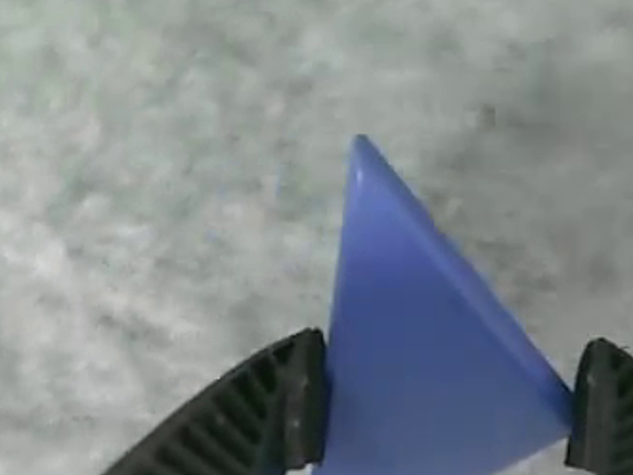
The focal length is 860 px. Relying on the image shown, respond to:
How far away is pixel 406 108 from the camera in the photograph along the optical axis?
141 mm

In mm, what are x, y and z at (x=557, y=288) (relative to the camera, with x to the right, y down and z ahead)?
(42, 9, 148)

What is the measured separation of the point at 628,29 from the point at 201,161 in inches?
2.89

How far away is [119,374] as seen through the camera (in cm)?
15.6

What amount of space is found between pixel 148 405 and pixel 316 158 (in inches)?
2.10

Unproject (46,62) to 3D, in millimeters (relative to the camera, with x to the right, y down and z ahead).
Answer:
(-42, -28, 143)

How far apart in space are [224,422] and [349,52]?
0.063 meters

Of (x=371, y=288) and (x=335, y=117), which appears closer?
(x=371, y=288)

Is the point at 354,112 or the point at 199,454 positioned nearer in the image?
the point at 199,454

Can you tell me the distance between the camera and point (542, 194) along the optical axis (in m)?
0.144

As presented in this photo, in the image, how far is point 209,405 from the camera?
0.364 feet

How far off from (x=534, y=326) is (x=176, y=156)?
68 millimetres

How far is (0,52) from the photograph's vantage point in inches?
5.63

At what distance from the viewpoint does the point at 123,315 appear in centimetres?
15.3

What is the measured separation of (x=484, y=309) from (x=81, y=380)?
0.257 feet

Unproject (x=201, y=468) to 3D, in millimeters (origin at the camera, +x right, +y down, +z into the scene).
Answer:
(-13, 26, 101)

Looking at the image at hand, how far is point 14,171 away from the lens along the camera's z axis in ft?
0.484

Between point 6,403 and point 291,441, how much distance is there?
67mm

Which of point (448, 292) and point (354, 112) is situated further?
point (354, 112)

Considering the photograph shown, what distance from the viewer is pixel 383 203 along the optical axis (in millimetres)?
109

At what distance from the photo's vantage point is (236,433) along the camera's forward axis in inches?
4.21
